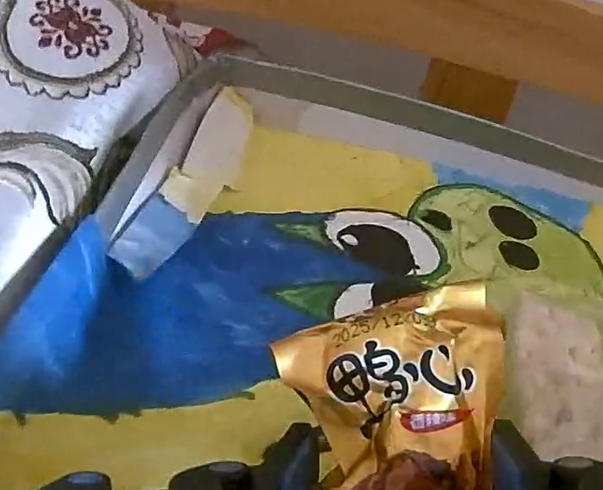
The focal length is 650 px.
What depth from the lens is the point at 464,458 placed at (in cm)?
13.6

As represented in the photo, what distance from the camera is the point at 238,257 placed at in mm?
249

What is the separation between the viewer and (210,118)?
0.967 ft

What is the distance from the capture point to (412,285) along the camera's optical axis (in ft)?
0.846

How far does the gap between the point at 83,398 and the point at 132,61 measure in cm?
13.9

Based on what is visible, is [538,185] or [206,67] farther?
[538,185]

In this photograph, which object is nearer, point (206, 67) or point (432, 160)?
point (206, 67)

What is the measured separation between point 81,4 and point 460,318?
196 mm

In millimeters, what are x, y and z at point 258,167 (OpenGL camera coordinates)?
(-20, 35, -294)

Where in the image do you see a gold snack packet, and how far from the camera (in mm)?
(409, 435), 141 mm

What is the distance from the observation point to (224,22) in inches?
12.38

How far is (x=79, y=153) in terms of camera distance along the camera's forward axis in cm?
21.3

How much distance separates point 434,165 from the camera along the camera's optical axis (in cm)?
31.9

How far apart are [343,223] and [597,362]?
0.403 feet

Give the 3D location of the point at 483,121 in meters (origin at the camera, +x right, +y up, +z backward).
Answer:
(0.089, 0.062, -0.310)

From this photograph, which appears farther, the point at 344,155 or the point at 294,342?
the point at 344,155

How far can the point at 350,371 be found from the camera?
0.504 feet

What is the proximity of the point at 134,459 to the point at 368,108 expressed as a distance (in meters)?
0.206

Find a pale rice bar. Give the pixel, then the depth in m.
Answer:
(557,383), 0.193 m
